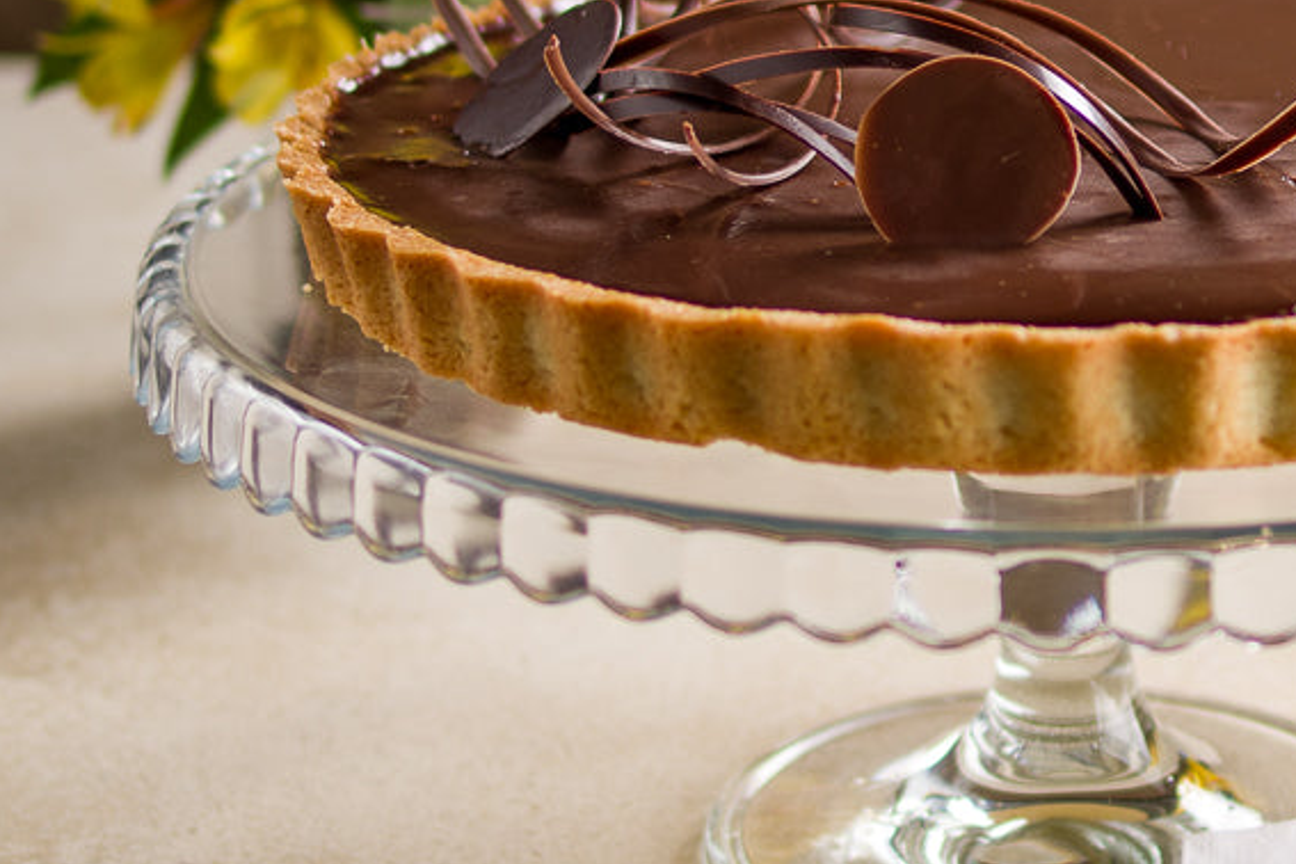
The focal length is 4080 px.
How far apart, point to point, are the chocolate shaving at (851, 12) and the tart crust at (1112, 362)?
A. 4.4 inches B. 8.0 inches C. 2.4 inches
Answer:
A. 4.4 inches
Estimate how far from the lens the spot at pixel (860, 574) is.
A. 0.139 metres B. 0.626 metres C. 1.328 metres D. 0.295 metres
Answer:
B. 0.626 metres
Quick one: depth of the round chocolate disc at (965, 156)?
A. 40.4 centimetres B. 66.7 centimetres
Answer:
B. 66.7 centimetres
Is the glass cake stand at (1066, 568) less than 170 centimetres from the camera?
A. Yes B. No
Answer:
A. Yes
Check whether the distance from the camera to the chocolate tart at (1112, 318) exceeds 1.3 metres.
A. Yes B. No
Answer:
B. No
